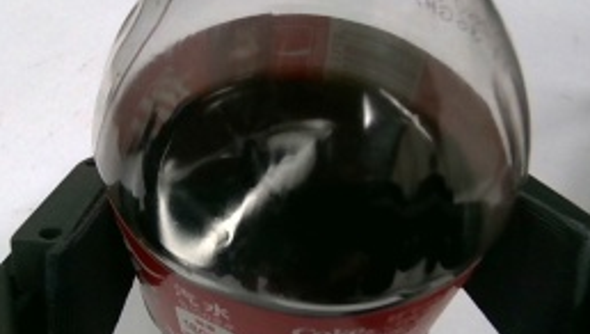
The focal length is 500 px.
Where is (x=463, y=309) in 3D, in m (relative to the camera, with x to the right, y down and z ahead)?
(0.070, 0.060, 0.212)

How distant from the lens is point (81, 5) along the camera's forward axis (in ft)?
1.045

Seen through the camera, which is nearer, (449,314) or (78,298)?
(78,298)

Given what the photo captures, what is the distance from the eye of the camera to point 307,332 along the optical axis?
0.226ft

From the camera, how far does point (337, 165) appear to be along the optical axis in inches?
2.60

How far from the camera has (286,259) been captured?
65mm

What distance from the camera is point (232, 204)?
66 mm

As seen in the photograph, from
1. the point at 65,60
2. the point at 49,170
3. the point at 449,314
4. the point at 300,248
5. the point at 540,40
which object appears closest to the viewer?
the point at 300,248

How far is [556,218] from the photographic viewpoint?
0.276ft

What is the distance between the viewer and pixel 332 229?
2.60 inches

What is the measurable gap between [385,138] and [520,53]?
301mm

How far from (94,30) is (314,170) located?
0.284 meters

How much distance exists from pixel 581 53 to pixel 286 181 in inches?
13.30

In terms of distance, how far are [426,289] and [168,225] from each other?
37 mm

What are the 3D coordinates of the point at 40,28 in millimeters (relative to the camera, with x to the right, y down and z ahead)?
(-160, -87, 301)

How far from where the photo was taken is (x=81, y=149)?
24.4 cm

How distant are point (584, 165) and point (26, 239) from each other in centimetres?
28.0

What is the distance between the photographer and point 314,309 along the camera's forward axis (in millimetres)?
66

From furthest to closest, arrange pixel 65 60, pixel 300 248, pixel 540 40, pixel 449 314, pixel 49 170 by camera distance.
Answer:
pixel 540 40, pixel 65 60, pixel 49 170, pixel 449 314, pixel 300 248

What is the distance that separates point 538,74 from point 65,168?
281mm

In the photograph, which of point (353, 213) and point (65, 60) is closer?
point (353, 213)

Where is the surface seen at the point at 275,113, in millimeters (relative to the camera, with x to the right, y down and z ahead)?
(-3, -7, 67)

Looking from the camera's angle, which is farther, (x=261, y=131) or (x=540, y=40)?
(x=540, y=40)
